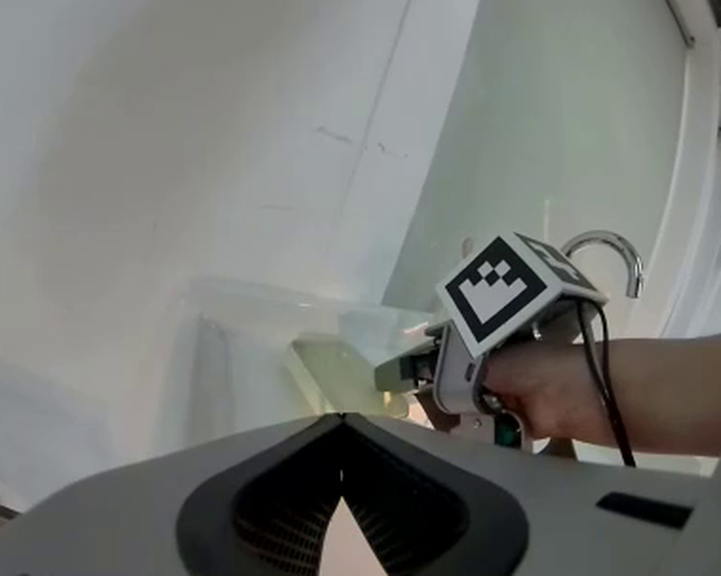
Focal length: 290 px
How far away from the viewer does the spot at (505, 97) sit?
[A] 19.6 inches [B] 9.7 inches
A

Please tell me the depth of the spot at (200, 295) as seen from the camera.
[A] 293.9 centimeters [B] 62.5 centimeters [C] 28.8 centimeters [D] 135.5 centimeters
C

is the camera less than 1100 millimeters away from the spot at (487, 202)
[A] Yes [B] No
A

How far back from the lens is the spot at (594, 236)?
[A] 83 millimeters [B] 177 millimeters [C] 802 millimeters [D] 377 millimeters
D

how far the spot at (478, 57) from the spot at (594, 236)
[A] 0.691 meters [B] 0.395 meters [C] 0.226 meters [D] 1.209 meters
B

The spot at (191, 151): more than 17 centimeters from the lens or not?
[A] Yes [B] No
A

